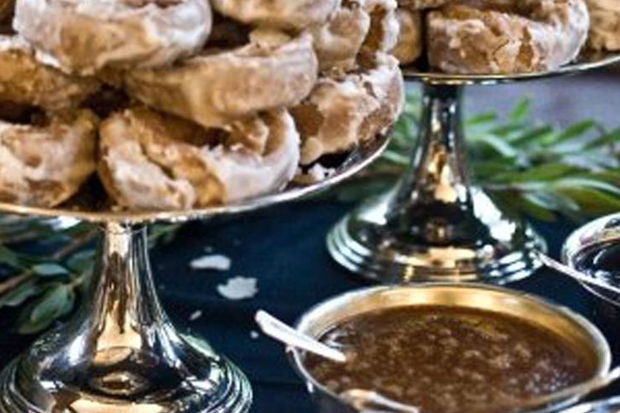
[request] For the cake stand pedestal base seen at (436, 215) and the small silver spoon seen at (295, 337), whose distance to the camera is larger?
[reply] The cake stand pedestal base
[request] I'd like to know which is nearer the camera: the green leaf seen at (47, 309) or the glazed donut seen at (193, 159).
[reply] The glazed donut
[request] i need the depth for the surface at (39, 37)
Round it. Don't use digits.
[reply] Ninety-six centimetres
